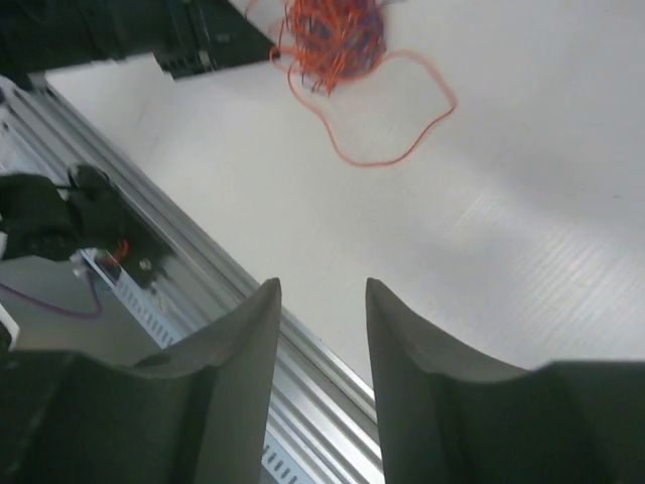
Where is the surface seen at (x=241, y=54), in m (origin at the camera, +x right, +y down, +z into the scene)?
(-0.076, -0.163, 0.349)

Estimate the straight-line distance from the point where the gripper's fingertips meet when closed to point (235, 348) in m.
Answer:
0.071

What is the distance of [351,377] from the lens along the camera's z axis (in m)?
0.400

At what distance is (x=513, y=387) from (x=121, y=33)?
0.331m

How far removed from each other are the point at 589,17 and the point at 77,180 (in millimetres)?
595

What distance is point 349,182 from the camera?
1.281 ft

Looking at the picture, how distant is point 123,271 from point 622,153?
568mm

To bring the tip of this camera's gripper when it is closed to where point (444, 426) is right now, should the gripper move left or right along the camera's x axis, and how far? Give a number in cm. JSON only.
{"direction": "right", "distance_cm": 1.7}

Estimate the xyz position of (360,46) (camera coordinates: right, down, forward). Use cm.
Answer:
(3.1, -17.8, 36.5)

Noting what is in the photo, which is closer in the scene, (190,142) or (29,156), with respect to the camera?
(190,142)

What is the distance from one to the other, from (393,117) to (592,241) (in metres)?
0.197

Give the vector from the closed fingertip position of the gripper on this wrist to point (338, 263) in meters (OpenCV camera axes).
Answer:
(0.013, 0.007, 0.251)

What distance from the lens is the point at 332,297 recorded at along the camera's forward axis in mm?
405

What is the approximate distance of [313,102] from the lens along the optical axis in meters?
0.402

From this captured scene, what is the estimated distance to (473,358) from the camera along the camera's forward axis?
76 millimetres

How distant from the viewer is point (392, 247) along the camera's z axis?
37.6cm

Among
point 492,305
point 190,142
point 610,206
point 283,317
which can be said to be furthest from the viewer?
point 190,142

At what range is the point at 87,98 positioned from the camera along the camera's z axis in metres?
0.548

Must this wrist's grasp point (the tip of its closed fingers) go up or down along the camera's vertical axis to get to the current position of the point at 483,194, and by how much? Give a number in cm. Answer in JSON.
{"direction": "up", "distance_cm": 5.7}

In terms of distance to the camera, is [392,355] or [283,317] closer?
[392,355]

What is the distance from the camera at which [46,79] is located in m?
0.586

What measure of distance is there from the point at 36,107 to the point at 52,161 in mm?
93

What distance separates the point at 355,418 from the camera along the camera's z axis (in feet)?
1.310

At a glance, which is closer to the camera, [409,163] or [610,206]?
[610,206]

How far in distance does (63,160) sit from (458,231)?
564mm

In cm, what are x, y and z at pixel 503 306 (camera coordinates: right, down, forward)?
(15.3, 5.8, 33.8)

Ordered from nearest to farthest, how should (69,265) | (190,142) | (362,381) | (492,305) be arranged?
(492,305), (362,381), (190,142), (69,265)
